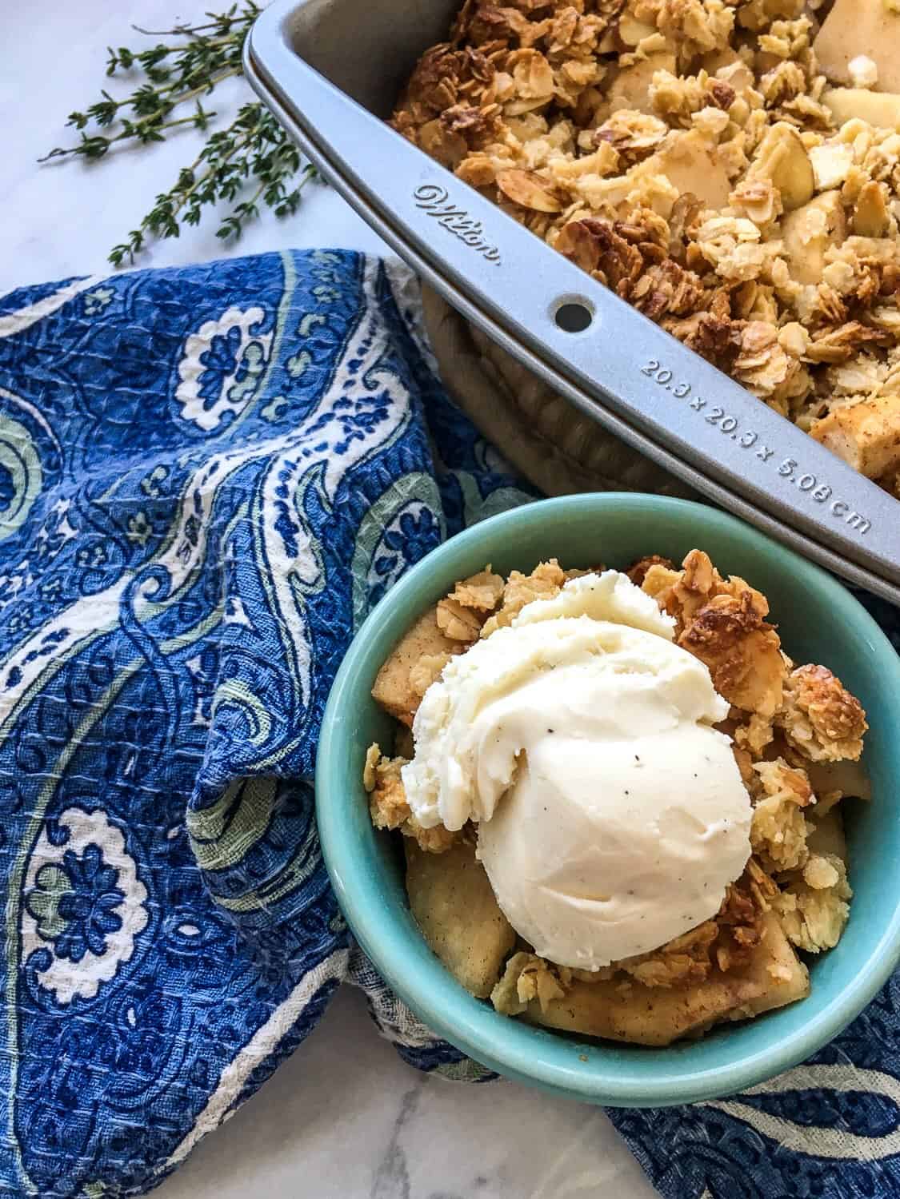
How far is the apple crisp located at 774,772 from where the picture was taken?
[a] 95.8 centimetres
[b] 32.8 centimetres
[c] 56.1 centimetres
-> [b] 32.8 centimetres
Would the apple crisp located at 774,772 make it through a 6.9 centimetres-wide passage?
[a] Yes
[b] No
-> [b] No
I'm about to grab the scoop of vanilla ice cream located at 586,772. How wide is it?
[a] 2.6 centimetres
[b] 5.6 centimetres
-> [b] 5.6 centimetres
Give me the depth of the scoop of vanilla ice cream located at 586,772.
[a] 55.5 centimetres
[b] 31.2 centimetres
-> [b] 31.2 centimetres
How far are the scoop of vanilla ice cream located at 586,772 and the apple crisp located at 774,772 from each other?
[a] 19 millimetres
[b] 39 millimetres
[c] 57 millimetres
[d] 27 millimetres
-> [b] 39 millimetres
